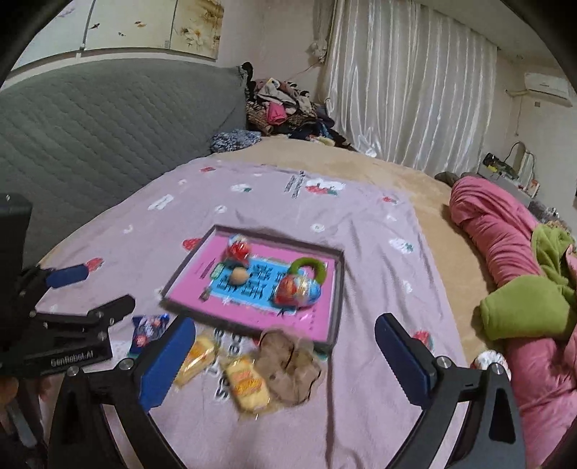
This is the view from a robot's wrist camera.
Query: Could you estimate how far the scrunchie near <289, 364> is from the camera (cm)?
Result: 27.2 centimeters
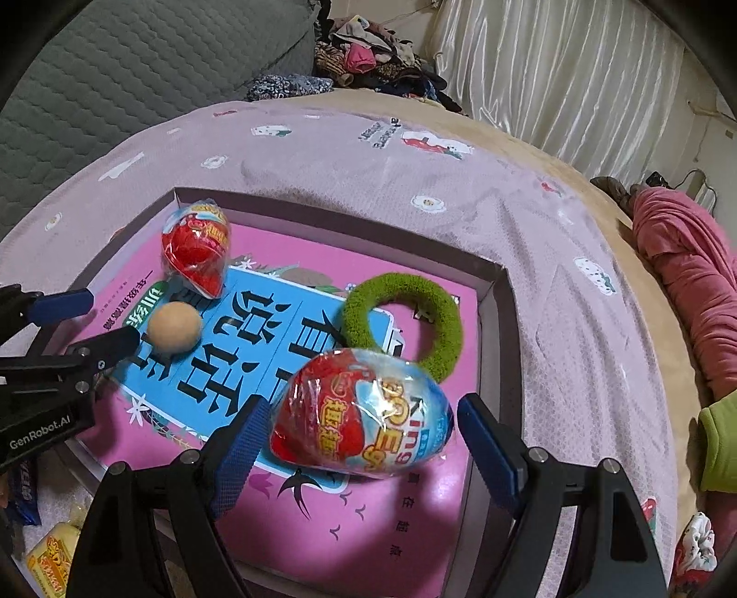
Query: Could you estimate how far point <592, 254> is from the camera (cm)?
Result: 30.6 centimeters
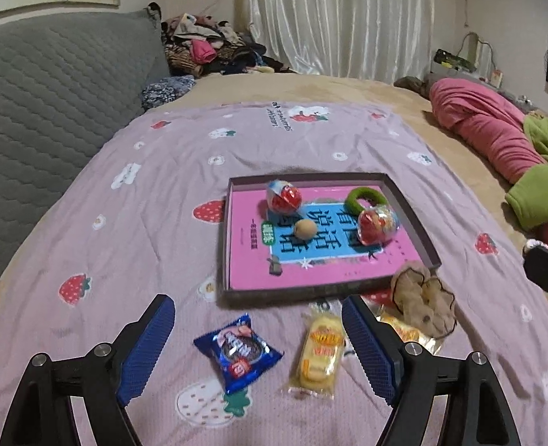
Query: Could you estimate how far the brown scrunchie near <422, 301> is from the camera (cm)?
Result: 24.2 centimeters
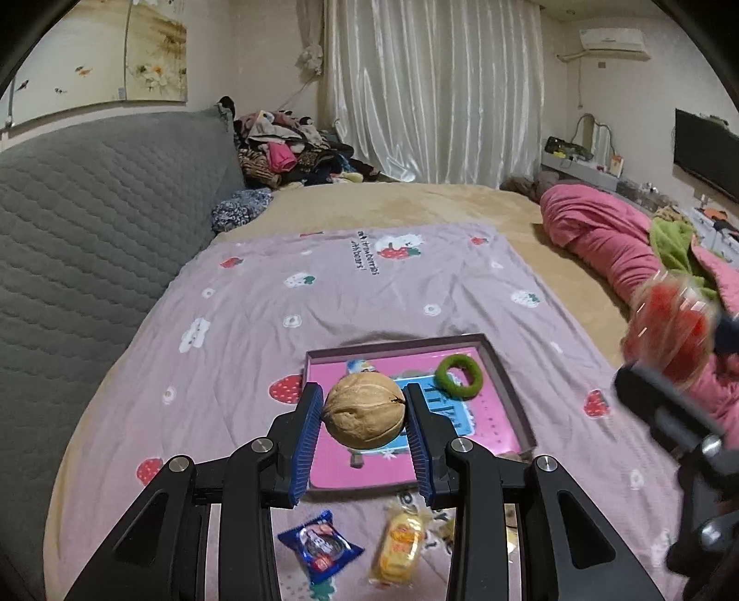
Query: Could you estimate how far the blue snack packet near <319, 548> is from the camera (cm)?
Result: 22.9 centimeters
